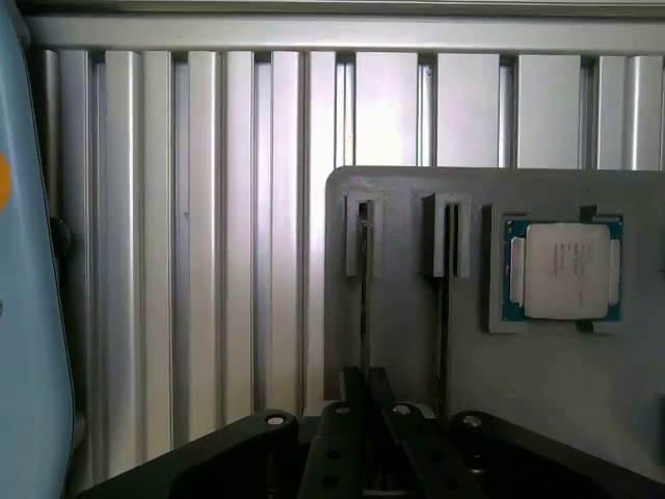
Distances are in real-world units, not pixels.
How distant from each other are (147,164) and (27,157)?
49 millimetres

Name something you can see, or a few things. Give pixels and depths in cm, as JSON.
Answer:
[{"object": "thin dark ram stick", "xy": [365, 301], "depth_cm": 19.4}, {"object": "flat grey plastic holder block", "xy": [540, 385], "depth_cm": 19.8}]

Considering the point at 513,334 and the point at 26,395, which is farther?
the point at 513,334

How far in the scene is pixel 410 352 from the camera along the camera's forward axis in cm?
19.7

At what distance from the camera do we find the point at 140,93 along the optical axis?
0.199m

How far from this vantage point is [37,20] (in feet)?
0.647

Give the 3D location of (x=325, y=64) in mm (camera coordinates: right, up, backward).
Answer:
(-3, 93, -200)

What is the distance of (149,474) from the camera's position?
7.7 cm

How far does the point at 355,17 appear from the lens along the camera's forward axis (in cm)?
20.0

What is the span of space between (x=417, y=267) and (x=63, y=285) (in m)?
0.173

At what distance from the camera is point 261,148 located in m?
0.201

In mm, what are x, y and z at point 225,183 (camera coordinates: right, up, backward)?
(-52, 35, -201)

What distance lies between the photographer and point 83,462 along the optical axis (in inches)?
7.90

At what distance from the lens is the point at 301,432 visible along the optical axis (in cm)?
10.5

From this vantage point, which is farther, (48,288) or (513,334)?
(513,334)

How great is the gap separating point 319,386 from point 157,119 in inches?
6.05

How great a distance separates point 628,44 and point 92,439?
33.0 cm
